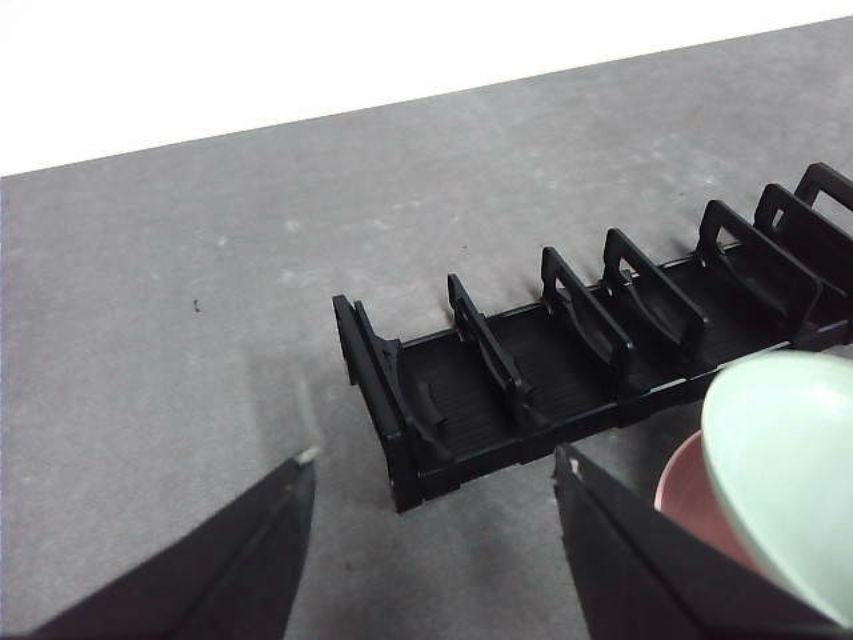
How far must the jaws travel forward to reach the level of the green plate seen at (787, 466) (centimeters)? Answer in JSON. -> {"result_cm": 14.9}
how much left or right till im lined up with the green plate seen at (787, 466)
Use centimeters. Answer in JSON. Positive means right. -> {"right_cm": 17.1}
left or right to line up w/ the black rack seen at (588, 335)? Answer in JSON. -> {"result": "right"}
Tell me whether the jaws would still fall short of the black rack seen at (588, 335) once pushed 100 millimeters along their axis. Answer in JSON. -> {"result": true}
